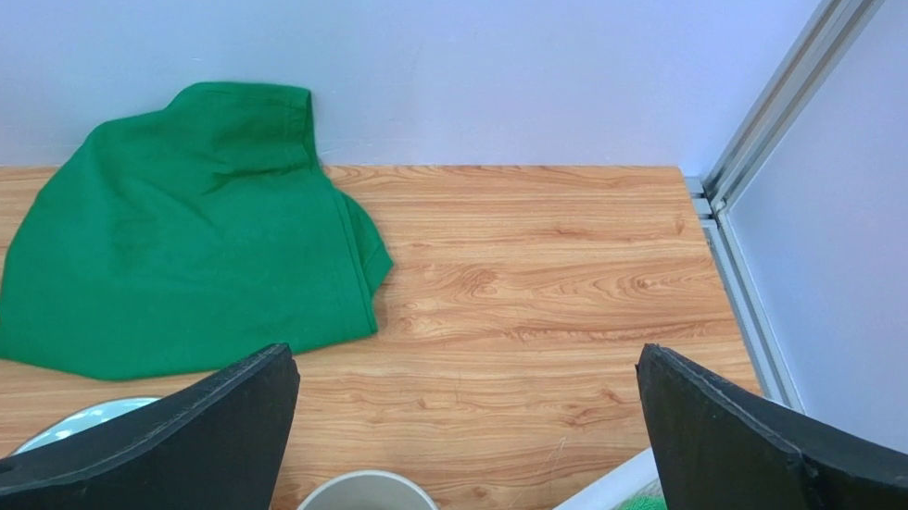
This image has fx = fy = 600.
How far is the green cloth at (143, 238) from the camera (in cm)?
48.5
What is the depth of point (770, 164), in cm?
61.2
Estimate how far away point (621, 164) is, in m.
0.656
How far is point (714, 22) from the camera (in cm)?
51.2
